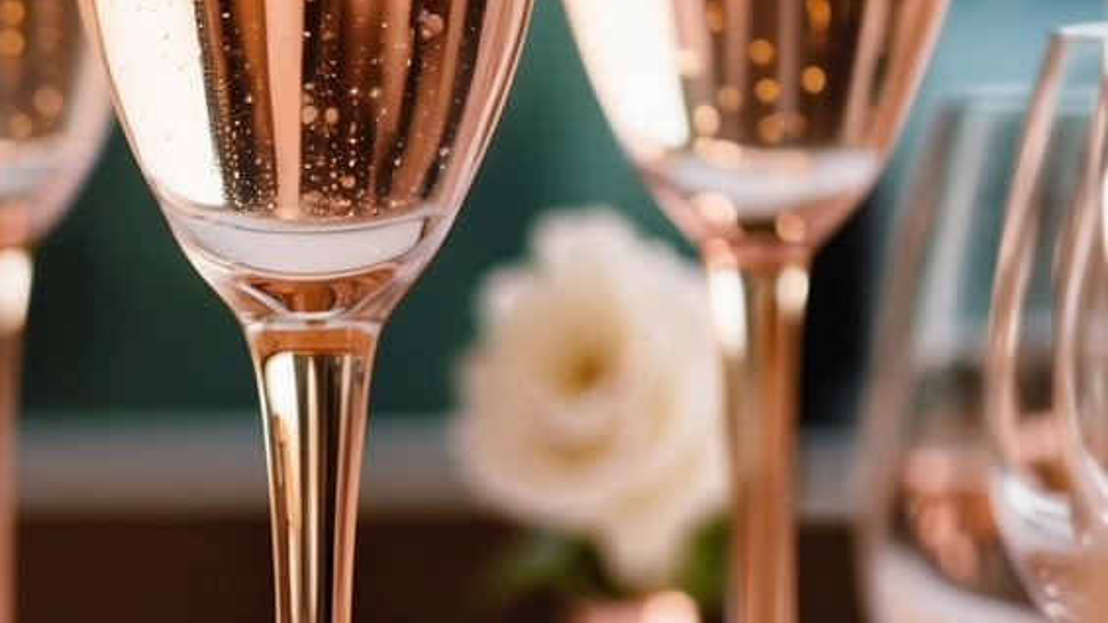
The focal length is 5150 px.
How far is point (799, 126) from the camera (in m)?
0.682
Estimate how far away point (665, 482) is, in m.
0.854
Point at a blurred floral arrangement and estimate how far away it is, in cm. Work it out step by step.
Location: (597, 412)
Edges: (563, 218), (630, 594)
Size in pixels = √((630 − 563)² + (594 − 218)²) = 382 px
Real size ≈ 6.4 cm
Depth = focal length × real size / size in pixels = 5150 × 6.4 / 382 = 86.3 cm
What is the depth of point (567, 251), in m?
0.872
